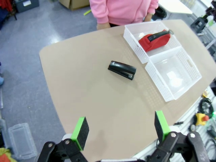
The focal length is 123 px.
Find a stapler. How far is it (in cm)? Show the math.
Position in the image: (121, 70)
Opposite edges: (110, 63), (134, 74)
Size in pixels = sqrt((134 - 110)**2 + (74 - 63)**2) = 26 px
Real size ~ 11.1 cm
Depth = focal length * real size / size in pixels = 123 * 11.1 / 26 = 52.5 cm
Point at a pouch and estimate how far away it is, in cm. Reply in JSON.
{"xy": [154, 40], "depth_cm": 54.1}
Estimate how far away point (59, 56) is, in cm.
52.1
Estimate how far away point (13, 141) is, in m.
1.003
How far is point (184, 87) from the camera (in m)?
0.556
